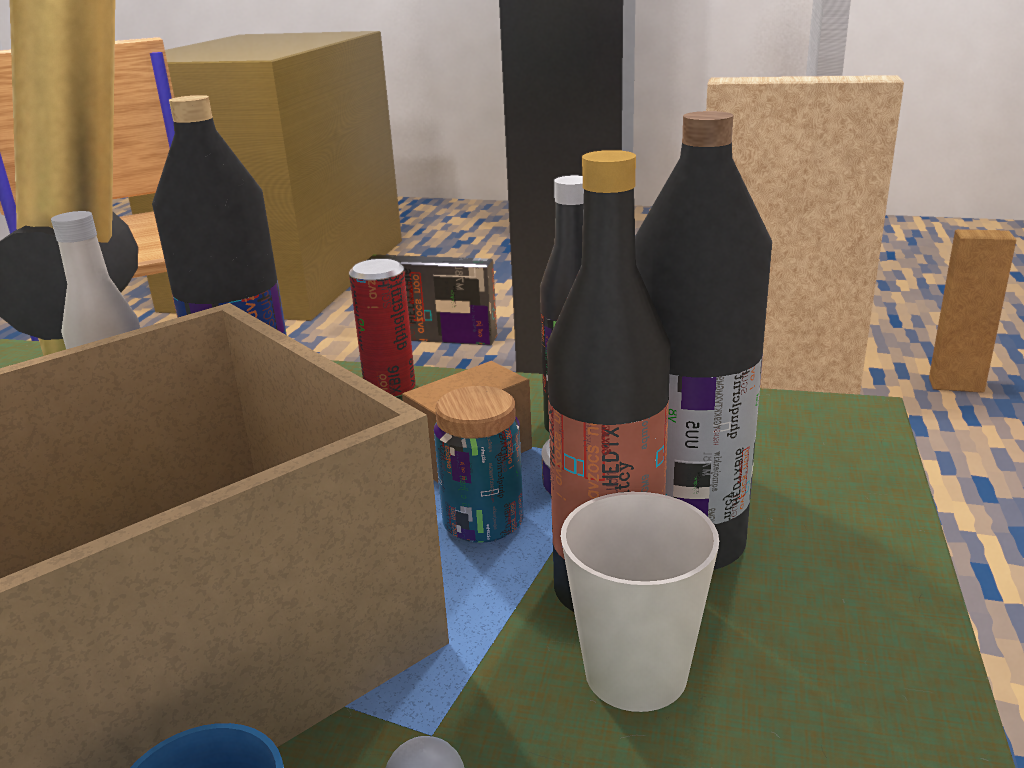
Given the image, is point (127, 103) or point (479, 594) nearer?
point (479, 594)

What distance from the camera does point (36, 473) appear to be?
630 millimetres

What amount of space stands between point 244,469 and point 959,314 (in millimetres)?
1842

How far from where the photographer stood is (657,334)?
53.5 cm

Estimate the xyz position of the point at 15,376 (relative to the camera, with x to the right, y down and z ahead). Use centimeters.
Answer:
(-33.1, -0.5, 60.1)

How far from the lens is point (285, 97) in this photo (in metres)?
2.499

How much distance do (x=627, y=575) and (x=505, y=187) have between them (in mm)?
3462

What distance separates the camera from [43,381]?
24.17 inches

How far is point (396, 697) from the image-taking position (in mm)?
551

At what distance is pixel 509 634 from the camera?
597 mm

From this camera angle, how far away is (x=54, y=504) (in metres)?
0.645

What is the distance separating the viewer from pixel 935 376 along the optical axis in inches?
84.69

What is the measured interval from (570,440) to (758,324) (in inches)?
5.68

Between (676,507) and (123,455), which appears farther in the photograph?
(123,455)

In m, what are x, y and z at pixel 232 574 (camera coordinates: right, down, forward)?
(-0.144, 0.098, 0.463)

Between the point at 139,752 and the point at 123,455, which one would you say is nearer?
the point at 139,752

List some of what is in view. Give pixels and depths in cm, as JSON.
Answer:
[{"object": "jar", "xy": [479, 463], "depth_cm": 65.1}, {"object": "bottle", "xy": [709, 323], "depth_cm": 56.2}]

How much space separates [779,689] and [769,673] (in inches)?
0.53
